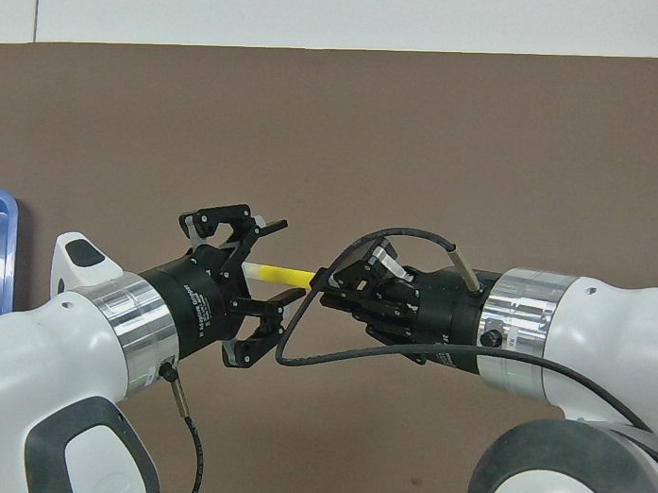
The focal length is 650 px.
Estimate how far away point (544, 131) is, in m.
0.93
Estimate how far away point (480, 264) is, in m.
0.89
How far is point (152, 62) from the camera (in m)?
0.93
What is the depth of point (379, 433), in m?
0.86
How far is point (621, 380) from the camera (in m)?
0.37
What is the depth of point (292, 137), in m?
0.92
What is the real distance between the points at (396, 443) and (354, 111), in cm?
46.7
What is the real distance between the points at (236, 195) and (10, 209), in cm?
30.4
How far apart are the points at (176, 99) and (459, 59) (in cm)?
41.1
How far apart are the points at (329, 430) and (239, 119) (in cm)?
45.3
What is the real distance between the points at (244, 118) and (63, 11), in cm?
30.6
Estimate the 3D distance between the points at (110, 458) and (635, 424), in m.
0.32
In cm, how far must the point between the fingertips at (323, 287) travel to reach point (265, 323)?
6.4
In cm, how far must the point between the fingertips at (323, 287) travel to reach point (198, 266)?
12.6
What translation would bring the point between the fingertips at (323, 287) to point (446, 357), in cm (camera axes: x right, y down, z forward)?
8.6, 5.3, -12.0
